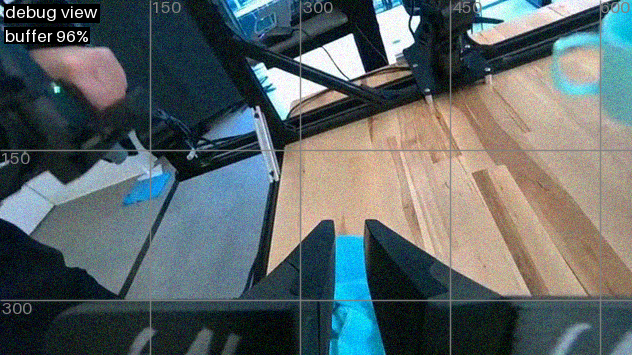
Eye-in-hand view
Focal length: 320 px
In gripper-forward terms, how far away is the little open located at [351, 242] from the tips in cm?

28.0

